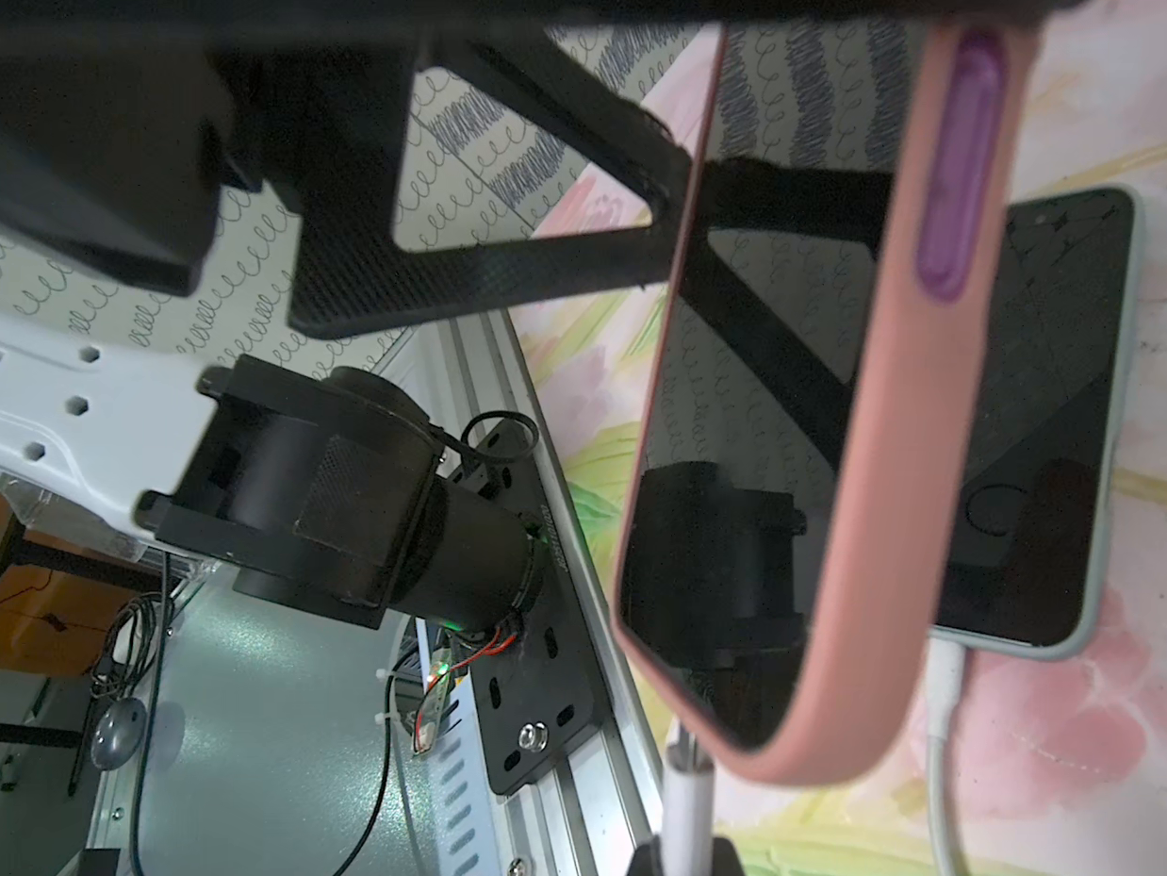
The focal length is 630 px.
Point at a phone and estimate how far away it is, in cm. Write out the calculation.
Location: (1027, 535)
Opposite edges: (1010, 652), (1091, 190)
Apparent size = √((1091 - 1010)² + (652 - 190)²) = 469 px
Physical size ≈ 15.1 cm
Distance = focal length · physical size / apparent size = 630 · 15.1 / 469 = 20.3 cm
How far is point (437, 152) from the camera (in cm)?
47.3
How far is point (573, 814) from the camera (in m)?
0.272
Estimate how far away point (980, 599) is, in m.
0.195
